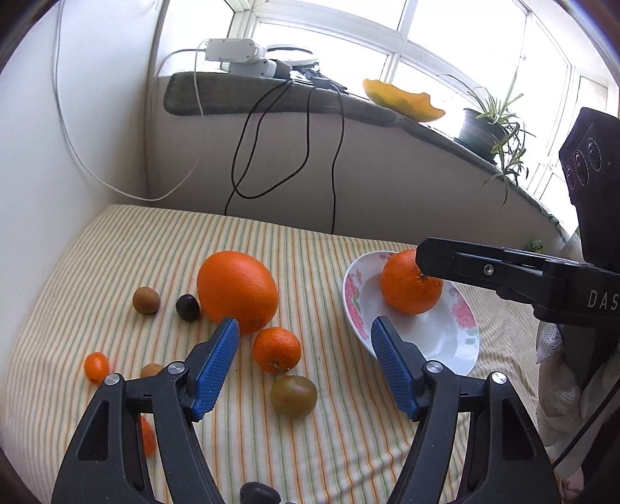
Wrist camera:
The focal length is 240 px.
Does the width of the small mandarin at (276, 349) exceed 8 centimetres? No.
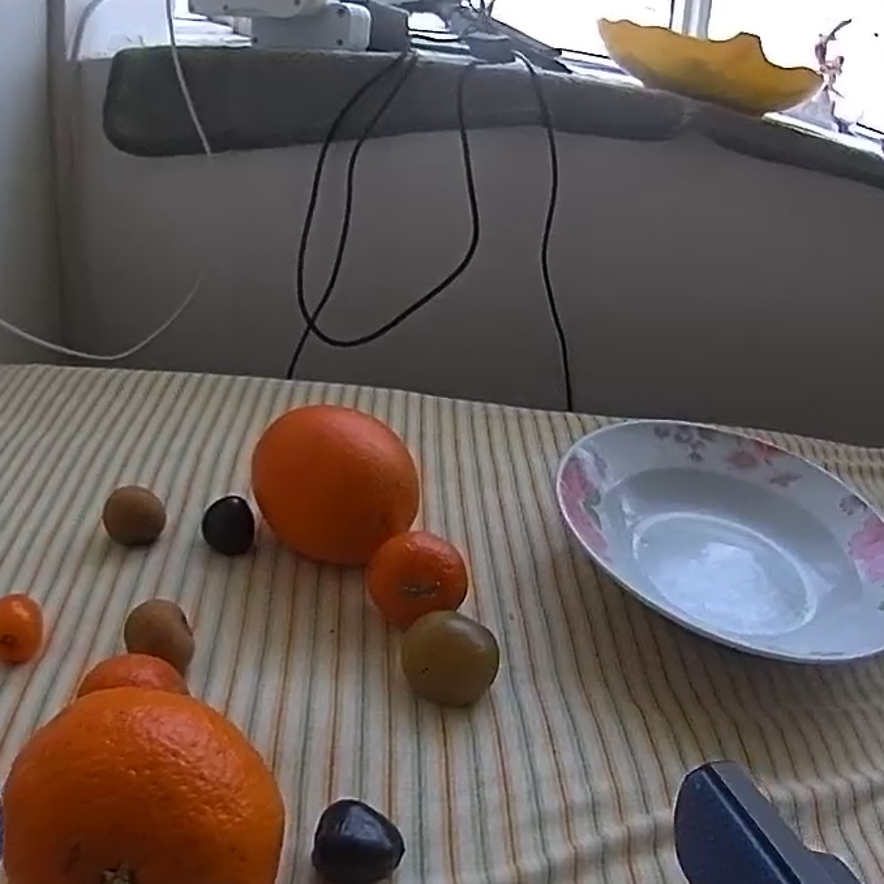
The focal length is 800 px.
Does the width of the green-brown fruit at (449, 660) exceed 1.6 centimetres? Yes.
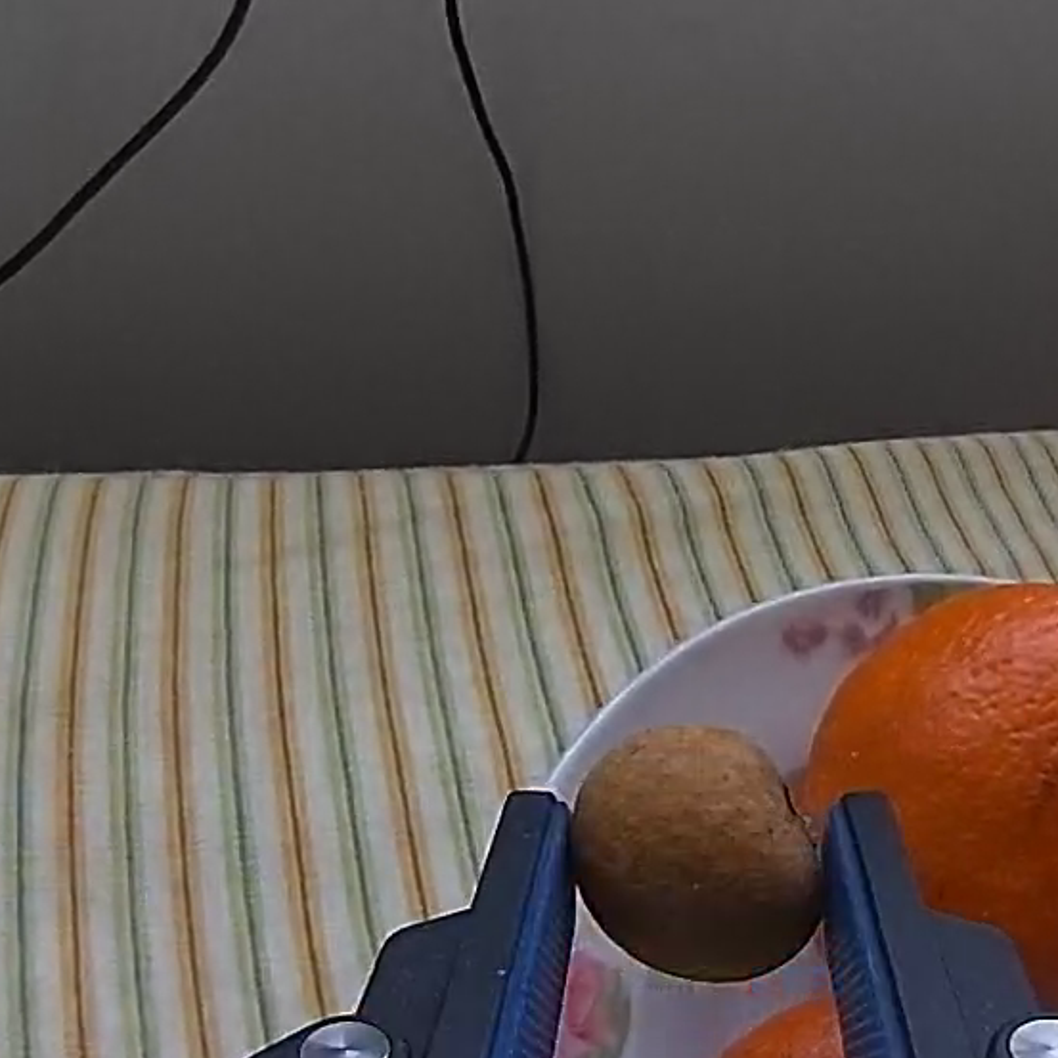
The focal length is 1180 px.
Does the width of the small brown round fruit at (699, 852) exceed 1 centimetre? Yes.
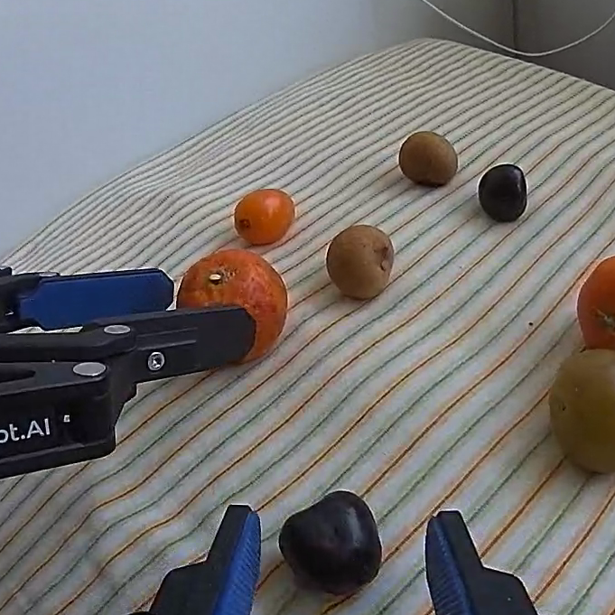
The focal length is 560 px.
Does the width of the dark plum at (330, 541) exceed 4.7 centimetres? No.
